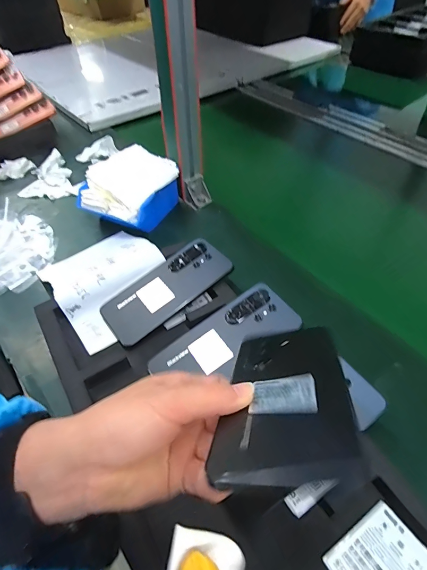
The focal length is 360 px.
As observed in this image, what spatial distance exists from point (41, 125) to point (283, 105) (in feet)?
2.115

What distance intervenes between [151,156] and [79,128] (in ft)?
1.131

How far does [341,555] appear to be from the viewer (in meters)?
0.283

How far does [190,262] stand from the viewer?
47.1 centimetres

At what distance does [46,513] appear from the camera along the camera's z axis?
20.0 centimetres

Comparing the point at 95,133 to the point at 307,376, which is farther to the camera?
the point at 95,133

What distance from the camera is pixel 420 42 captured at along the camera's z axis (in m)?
1.060

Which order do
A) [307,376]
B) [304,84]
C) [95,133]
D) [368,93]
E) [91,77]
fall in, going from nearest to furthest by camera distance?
[307,376]
[95,133]
[368,93]
[91,77]
[304,84]

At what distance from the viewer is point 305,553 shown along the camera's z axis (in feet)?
0.938

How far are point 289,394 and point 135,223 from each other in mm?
394

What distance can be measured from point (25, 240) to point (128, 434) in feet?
1.603

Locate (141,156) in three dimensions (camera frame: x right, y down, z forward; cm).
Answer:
(-12.1, -21.7, 59.9)

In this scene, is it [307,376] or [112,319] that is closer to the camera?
[307,376]

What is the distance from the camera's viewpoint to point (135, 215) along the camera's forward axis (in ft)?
1.751

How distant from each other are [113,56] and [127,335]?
4.843ft

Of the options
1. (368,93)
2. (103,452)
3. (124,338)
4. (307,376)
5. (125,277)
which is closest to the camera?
(103,452)

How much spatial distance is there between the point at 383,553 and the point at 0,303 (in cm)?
52.5

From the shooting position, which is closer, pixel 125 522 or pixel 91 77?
pixel 125 522

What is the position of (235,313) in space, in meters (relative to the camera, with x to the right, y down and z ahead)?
(0.026, 0.034, 0.412)

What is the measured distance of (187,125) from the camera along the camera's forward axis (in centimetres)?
55.3

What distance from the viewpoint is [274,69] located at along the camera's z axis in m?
1.177

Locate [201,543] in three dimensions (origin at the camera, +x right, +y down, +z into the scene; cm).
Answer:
(-0.5, 11.8, 16.3)

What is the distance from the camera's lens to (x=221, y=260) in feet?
1.518
